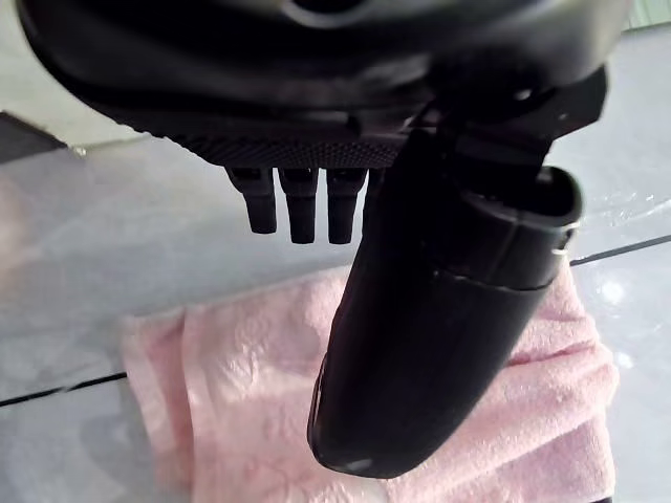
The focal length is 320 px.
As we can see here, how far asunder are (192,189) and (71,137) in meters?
0.104

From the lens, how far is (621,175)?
0.296 metres

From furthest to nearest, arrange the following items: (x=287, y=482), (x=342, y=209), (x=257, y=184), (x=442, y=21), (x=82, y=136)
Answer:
(x=82, y=136), (x=287, y=482), (x=342, y=209), (x=257, y=184), (x=442, y=21)

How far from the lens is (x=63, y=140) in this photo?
27.0cm

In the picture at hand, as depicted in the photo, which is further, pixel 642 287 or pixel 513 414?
pixel 642 287

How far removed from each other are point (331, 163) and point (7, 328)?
1.219ft

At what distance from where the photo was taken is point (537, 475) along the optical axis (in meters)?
0.224

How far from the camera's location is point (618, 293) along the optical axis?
0.294 meters

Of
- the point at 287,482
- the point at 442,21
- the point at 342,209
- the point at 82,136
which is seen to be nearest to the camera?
the point at 442,21

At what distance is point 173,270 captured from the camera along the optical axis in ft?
0.926

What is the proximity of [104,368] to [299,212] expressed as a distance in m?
0.256

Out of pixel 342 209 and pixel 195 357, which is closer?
pixel 342 209

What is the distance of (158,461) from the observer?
281 millimetres

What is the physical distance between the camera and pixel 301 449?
21.7 cm

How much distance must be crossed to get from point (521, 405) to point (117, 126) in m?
0.373

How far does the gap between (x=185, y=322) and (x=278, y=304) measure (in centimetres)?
8.2

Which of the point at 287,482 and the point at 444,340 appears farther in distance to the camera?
the point at 287,482

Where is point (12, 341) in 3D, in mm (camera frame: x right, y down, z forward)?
(-303, 68, 279)

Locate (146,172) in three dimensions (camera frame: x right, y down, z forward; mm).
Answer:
(-183, -83, 283)

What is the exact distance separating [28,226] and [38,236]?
0.012 m

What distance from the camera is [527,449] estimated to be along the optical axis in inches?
8.65

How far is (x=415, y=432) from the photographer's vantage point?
63 mm

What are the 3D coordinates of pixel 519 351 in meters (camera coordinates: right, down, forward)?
(0.123, 0.064, 0.234)
